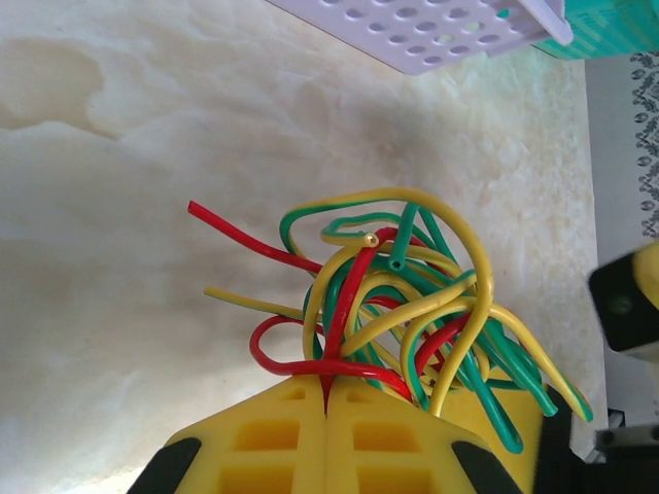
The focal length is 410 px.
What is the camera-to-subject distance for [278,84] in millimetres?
171

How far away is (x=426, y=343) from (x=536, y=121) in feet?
1.205

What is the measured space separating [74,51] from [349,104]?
120 millimetres

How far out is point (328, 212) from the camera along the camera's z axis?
187 millimetres

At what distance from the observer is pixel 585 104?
0.512m

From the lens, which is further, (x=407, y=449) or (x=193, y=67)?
(x=193, y=67)

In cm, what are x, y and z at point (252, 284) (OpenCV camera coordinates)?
(-2.7, 1.3, 15.7)

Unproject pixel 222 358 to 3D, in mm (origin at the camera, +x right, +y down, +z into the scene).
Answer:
(-36, 39, 146)

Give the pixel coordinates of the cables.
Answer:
[401,309]

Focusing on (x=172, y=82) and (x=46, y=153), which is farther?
(x=172, y=82)

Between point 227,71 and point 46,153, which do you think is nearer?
point 46,153

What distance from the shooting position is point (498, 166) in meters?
0.317

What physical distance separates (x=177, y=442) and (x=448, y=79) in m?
0.275

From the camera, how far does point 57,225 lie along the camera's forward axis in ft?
0.371

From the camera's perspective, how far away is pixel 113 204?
0.406 feet

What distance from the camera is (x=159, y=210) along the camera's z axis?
133 mm

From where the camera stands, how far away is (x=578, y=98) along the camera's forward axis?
0.491 meters

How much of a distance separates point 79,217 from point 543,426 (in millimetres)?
181
